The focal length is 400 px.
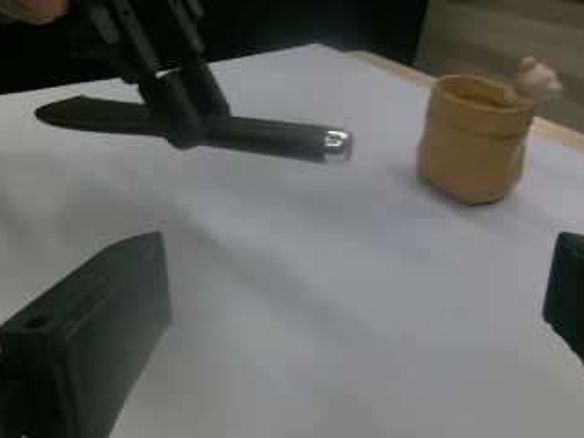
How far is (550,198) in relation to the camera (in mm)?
313

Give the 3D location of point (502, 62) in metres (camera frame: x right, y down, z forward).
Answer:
(0.793, -0.587, 1.427)

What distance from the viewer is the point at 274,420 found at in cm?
17.9

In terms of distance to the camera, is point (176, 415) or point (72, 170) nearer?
point (176, 415)

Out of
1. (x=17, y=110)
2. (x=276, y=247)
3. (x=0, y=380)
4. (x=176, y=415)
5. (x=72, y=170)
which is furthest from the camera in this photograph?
(x=17, y=110)

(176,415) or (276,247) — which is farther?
(276,247)

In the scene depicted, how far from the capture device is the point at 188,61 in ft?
0.734

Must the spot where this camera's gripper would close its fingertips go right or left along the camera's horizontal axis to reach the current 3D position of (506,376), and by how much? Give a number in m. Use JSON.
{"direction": "right", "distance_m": 0.091}

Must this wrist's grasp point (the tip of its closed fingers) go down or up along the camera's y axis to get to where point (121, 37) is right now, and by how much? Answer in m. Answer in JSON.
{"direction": "up", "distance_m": 0.090}

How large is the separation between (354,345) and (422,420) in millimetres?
48

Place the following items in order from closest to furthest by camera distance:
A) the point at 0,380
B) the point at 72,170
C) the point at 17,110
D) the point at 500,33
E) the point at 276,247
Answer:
the point at 0,380 < the point at 276,247 < the point at 72,170 < the point at 17,110 < the point at 500,33

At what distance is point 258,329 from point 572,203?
0.273 metres

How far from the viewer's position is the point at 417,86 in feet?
1.655

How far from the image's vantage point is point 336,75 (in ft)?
1.746

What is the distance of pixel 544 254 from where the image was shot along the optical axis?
0.856 ft

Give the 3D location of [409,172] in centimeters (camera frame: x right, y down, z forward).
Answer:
(10.4, -4.1, 34.2)

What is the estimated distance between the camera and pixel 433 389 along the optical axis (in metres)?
0.188

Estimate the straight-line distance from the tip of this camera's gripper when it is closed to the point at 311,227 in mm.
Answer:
174

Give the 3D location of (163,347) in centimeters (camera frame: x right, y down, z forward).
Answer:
(-6.6, 6.7, 21.0)

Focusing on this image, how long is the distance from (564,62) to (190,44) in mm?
1487

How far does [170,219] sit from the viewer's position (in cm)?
29.2

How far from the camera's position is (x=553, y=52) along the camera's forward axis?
127.3 cm

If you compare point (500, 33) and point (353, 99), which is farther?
point (500, 33)

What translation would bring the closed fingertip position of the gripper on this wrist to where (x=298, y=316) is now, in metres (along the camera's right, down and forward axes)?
(-0.013, 0.049, 0.112)

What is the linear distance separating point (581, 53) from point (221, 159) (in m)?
1.400

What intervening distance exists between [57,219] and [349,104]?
0.315 metres

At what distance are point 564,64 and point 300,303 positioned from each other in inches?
58.62
